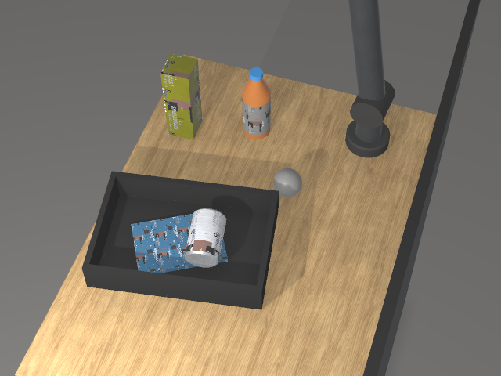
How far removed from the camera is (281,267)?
2.019 metres

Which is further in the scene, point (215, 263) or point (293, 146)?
point (293, 146)

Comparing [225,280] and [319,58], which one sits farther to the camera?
[319,58]

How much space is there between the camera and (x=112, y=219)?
2.094 metres

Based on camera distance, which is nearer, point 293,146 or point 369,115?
point 369,115

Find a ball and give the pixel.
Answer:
[287, 182]

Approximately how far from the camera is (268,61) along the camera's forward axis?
12.019 ft

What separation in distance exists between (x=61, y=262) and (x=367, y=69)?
150.9 cm

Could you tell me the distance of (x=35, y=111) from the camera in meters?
3.515

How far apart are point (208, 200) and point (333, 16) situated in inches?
75.47

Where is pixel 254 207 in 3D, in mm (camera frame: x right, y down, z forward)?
(10, 45, 2095)

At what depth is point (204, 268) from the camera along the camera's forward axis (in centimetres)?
201.6

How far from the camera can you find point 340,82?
359.2 cm

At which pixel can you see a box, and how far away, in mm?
(182, 95), 2118 mm

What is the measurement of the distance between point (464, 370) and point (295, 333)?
1.131 meters

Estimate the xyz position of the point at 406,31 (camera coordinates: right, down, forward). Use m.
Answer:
(0.633, -0.633, 3.757)

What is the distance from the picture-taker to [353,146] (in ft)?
7.171

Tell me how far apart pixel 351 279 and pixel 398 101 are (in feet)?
5.434

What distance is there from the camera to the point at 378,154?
7.195 feet
